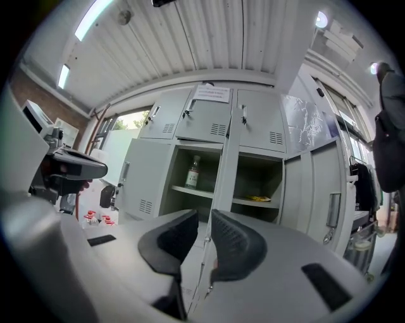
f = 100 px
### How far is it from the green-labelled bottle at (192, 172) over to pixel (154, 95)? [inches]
Approx. 77.4 inches

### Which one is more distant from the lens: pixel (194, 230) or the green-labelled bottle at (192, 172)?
The green-labelled bottle at (192, 172)

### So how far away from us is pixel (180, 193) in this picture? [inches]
Approx. 23.0 inches

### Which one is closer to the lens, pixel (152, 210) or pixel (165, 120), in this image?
Pixel (152, 210)

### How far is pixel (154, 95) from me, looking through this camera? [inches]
Approx. 61.1 inches

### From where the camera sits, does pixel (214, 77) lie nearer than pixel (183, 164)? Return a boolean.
False

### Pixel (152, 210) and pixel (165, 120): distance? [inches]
Approx. 20.9 inches

